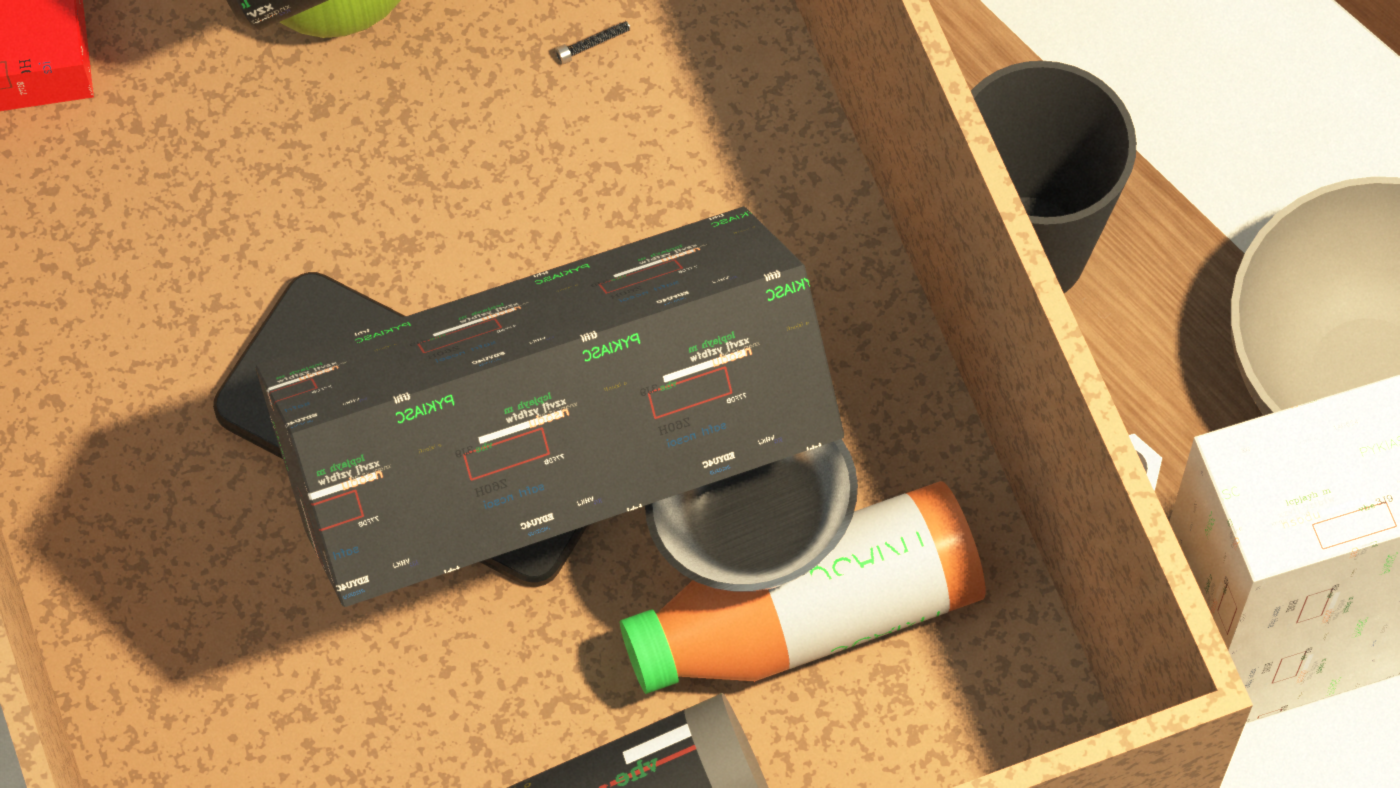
If I'm looking through this camera, how far away is the bowl at [759, 521]? Roughly is fine.
=> 1.4 m
Does the cup at [1060, 153] sit beyond the 1 m mark from the camera? (yes/no)
=> Yes
Give the depth of the box at [551, 403] relative to the camera. Roughly is fine.
=> 1.3 m
How far does the bolt at [590, 42] lie from the point of view of this shot? Roughly is fine.
=> 1.6 m
Length of the straight line joining the bolt at [590, 42] and the cup at [1060, 153]? Roughly is fine.
=> 0.2 m
